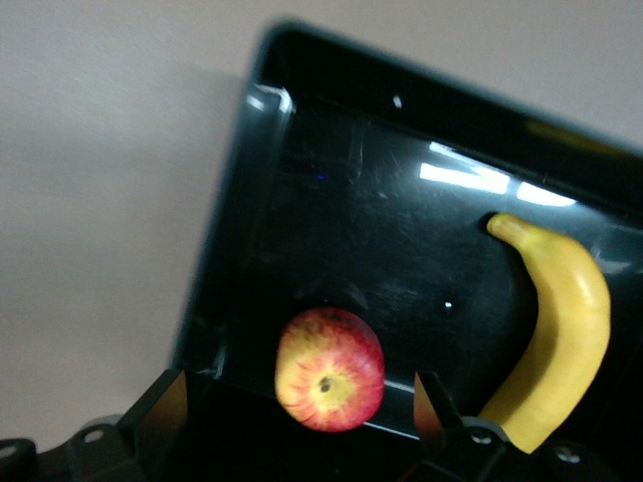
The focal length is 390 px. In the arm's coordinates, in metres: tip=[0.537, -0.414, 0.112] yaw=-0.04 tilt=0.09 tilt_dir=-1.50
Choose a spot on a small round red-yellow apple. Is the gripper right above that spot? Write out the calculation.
Small round red-yellow apple: at (330, 369)
Going straight down, the gripper lands at: (306, 327)
Error right in the image ≈ 0.014 m
Error up in the image ≈ -0.018 m
Image right, in the arm's axes = (cos(yaw), sin(yaw)) = (cos(-0.04), sin(-0.04)) = (0.999, -0.040)
Image up, in the arm's axes = (-sin(yaw), cos(yaw)) = (0.040, 0.999)
Move = error right * image right + error up * image up = 0.014 * (0.999, -0.040) + (-0.018) * (0.040, 0.999) = (0.013, -0.019) m
New position = tip + move = (0.537, -0.414) + (0.013, -0.019) = (0.550, -0.433) m
Distance to move = sqrt(0.013^2 + (-0.019)^2) = 0.023 m
Lined up (within 0.02 m)? 0.023 >= 0.02, so no
